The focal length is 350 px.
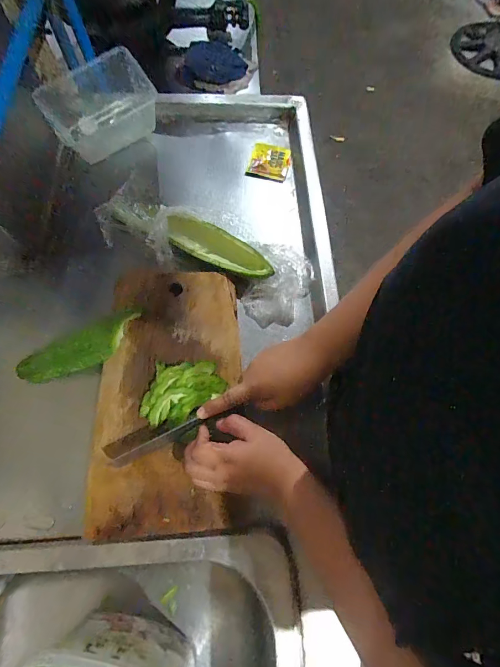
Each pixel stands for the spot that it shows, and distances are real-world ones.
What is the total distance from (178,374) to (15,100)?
18.47 inches

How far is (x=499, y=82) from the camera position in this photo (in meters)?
1.730

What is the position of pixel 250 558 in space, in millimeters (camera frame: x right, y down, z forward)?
(1, 255, 397)

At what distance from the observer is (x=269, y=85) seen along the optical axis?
180.1cm

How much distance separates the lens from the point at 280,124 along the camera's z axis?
2.132 feet

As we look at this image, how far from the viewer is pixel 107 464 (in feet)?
1.343

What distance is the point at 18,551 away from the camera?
15.34 inches

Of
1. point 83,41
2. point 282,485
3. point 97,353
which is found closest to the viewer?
point 282,485

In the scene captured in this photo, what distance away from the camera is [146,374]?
460 mm

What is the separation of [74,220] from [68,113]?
21.3cm

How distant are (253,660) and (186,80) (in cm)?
122.0

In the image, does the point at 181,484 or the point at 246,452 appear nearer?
the point at 246,452

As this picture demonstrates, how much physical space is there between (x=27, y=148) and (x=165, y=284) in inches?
11.36

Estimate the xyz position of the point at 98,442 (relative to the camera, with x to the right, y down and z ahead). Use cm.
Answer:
(-18.1, 13.0, 42.1)

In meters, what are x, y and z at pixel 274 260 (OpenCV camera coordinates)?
(0.035, -0.106, 0.513)

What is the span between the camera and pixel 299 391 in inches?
15.21

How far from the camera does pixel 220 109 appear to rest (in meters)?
0.638

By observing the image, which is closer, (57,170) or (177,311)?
(177,311)

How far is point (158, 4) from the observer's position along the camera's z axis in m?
0.873

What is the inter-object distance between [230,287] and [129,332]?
15.6 cm

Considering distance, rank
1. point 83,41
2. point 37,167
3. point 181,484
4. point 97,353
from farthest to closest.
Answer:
point 83,41, point 37,167, point 97,353, point 181,484

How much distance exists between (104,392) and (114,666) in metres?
0.294

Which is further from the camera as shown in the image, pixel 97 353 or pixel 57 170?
pixel 57 170
